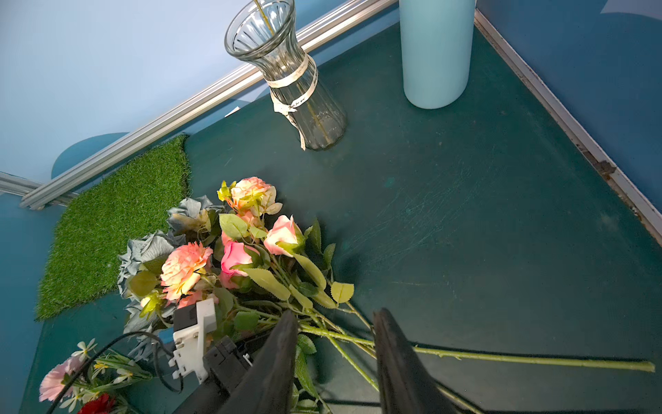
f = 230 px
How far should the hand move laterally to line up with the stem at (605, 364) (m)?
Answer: Right by 0.27 metres.
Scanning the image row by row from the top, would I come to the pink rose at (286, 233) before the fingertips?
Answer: Yes.
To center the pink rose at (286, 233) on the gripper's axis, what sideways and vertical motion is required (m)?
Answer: Left by 0.08 metres, down by 0.13 metres.
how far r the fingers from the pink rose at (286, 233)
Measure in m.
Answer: Around 0.28 metres.
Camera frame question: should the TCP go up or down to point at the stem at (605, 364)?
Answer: Down.
